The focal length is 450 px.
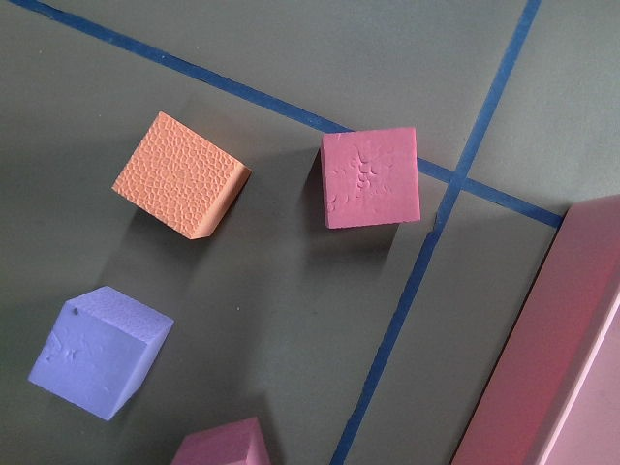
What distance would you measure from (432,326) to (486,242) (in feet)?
0.26

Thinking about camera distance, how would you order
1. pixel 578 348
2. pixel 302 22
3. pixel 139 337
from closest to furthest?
pixel 578 348 → pixel 139 337 → pixel 302 22

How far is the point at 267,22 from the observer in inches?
13.42

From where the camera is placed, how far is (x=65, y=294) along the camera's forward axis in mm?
349

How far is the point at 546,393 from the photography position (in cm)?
27.4

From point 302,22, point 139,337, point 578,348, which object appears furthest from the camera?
point 302,22

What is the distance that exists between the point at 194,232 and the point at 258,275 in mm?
78

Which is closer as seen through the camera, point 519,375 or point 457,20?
point 519,375

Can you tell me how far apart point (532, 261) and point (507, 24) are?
183 mm

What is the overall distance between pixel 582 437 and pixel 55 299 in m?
0.43

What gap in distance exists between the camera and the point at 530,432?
273 millimetres

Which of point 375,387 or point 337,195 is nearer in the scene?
point 337,195

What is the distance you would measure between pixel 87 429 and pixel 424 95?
37.2 centimetres

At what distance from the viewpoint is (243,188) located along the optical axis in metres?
0.35

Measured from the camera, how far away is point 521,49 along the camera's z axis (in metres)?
0.34

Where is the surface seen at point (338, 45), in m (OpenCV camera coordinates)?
(0.021, -0.142, 0.342)

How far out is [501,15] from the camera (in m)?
0.34

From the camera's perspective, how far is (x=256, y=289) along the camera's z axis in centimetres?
34.9

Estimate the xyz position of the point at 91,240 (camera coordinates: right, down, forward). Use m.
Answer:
(-0.170, 0.008, 0.347)

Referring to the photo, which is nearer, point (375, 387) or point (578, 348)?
point (578, 348)

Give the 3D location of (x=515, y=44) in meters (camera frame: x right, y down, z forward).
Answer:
(0.157, -0.143, 0.343)

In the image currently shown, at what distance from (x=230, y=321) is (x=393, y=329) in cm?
12.8

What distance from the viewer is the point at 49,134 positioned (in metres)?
0.34
